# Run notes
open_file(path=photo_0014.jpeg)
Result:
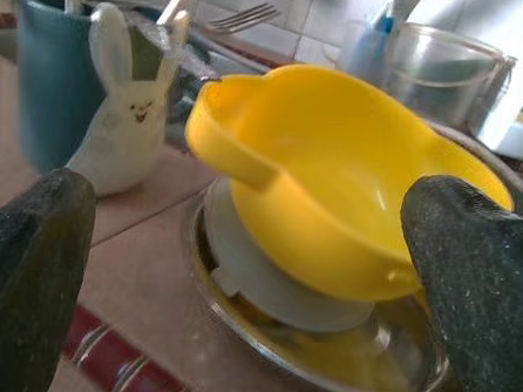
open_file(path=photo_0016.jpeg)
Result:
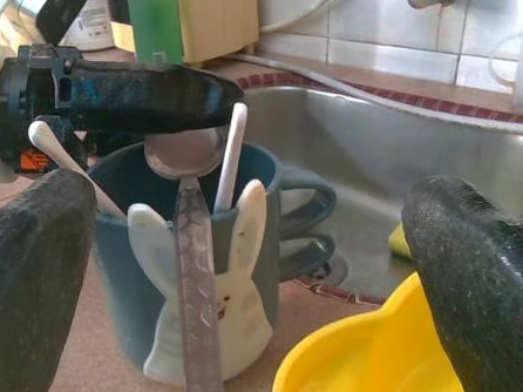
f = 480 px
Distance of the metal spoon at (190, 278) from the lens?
12.8 centimetres
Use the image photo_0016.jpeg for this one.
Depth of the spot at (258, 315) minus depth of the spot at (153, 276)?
3.5 centimetres
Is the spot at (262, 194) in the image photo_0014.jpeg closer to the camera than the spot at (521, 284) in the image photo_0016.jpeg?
No
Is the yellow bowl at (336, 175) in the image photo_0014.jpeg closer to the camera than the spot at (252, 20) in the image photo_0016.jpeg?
Yes
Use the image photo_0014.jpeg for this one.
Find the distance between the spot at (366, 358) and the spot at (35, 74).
19.1 centimetres
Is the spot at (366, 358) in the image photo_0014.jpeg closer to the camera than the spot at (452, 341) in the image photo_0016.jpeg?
No
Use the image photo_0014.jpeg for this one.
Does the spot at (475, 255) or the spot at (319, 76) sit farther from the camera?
The spot at (319, 76)
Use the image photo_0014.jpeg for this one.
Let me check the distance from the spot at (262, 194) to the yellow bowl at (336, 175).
7.7 centimetres
